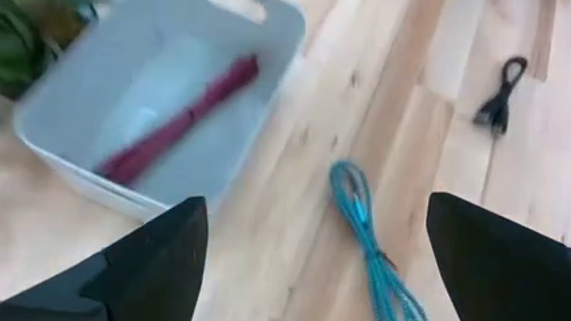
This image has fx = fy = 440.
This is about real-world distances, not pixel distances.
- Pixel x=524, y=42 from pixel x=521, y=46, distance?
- 9 millimeters
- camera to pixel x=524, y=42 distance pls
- 495 millimeters
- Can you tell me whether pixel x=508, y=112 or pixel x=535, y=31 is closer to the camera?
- pixel x=508, y=112
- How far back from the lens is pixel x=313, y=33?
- 445 millimeters
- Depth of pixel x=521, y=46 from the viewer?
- 491 millimeters
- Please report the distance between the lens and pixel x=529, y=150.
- 424 millimeters
